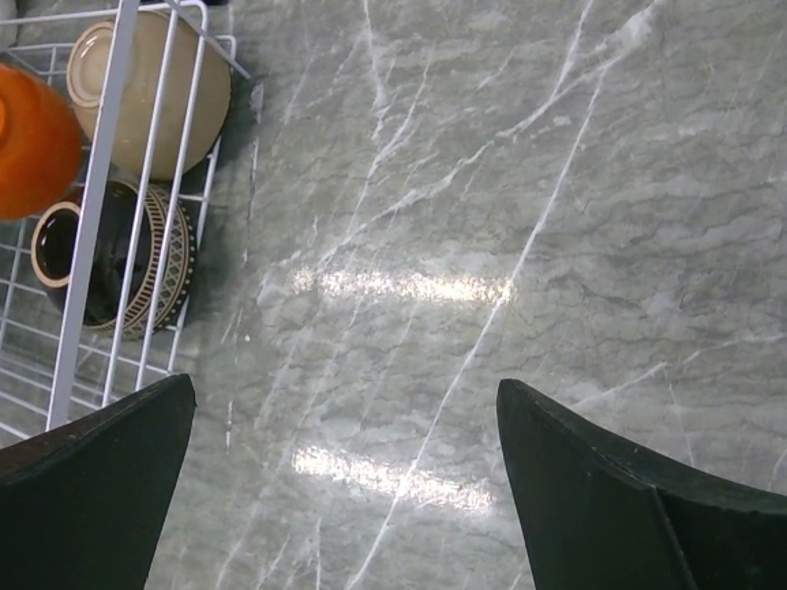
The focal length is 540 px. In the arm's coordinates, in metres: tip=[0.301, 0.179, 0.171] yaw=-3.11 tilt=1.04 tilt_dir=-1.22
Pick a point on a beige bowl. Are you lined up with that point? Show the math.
Beige bowl: at (87, 61)
Where the gripper would land if it went straight down: (492, 380)
Gap right in the image ~ -0.224 m
Gap up in the image ~ 0.197 m
Image right, in the arm's axes = (cos(yaw), sin(yaw)) = (cos(-3.11), sin(-3.11)) = (-1.000, -0.032)
Image up, in the arm's axes = (-sin(yaw), cos(yaw)) = (0.032, -1.000)
Move = gap right * image right + gap up * image up = -0.224 * (-1.000, -0.032) + 0.197 * (0.032, -1.000) = (0.230, -0.190) m
Goal = tip + move = (0.301, 0.179) + (0.230, -0.190) = (0.531, -0.011) m
Length of the move = sqrt(0.230**2 + (-0.190)**2) = 0.298 m
Lined up (within 0.02 m)? 0.298 >= 0.02, so no
